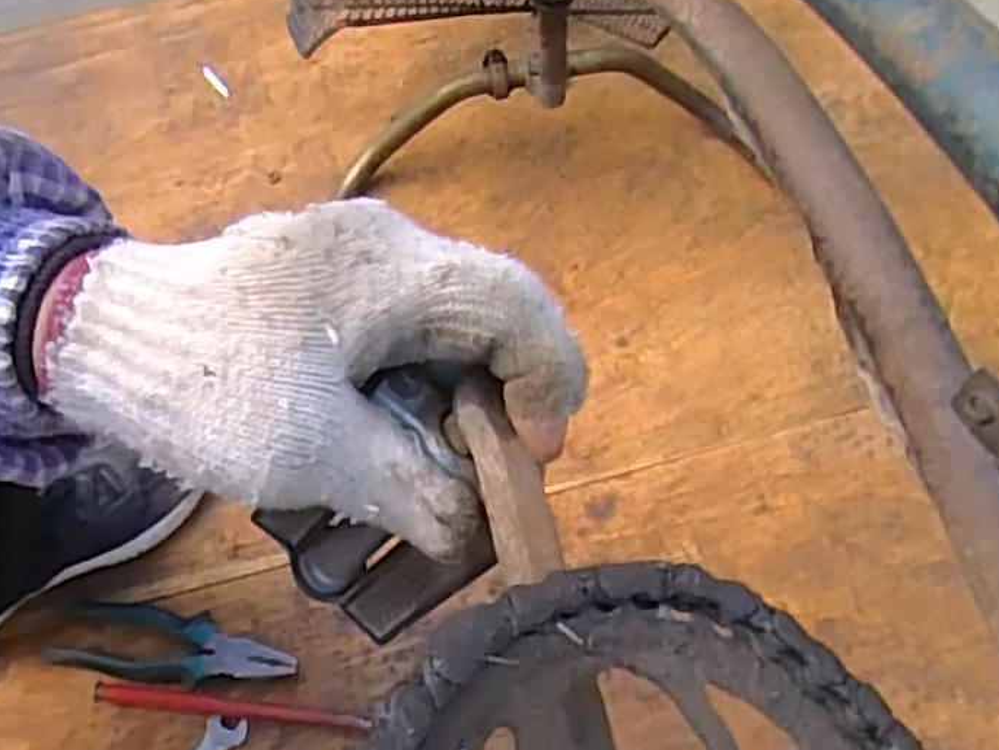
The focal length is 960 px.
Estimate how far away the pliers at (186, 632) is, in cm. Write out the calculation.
Edge pixels: (66, 611), (297, 661)
Actual size across the view ≈ 18.4 cm
Size in the image = sqrt((297 - 66)^2 + (661 - 611)^2) = 236 px
Depth = focal length * actual size / size in the image = 960 * 18.4 / 236 = 74.8 cm
